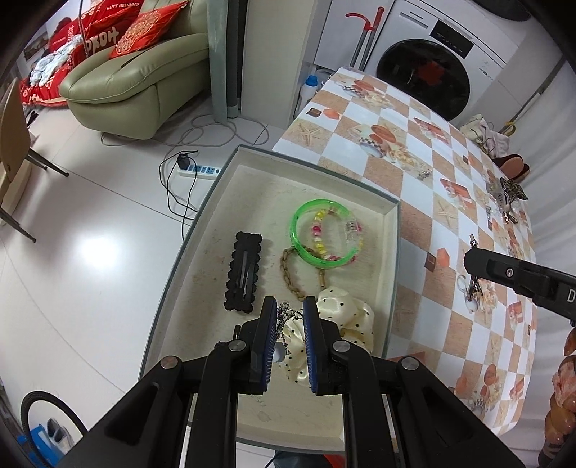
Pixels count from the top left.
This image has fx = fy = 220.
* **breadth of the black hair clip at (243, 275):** 2.7cm
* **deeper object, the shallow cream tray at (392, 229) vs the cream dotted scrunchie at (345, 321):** the shallow cream tray
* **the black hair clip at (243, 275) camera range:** 20.9cm
